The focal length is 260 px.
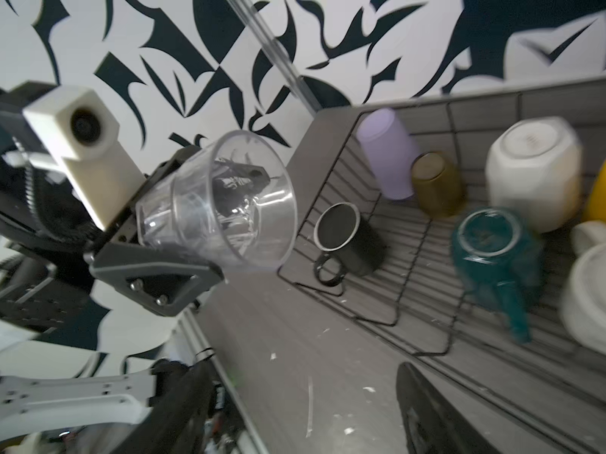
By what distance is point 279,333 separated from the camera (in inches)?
20.48

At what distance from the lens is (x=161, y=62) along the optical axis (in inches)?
23.80

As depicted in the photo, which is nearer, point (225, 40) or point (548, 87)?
point (548, 87)

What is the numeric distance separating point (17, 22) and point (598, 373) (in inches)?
37.87

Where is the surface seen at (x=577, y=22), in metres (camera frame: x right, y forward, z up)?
(0.392, 0.365, 0.274)

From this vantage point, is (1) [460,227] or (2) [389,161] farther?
(2) [389,161]

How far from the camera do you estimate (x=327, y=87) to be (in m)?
0.772

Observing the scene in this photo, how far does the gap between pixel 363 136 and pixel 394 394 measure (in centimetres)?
35.2

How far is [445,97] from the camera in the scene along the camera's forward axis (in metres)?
0.567

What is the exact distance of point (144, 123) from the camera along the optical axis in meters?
0.611

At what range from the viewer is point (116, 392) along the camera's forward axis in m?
0.367

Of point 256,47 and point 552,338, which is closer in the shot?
point 552,338

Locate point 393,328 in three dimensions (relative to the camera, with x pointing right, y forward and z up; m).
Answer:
(0.139, 0.387, -0.146)

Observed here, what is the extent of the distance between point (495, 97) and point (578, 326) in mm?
395

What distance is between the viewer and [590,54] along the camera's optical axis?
383mm

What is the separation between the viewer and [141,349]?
72.8 cm

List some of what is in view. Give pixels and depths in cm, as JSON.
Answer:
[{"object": "lilac tumbler", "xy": [388, 153], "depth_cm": 39.3}]

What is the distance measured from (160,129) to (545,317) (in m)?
0.789
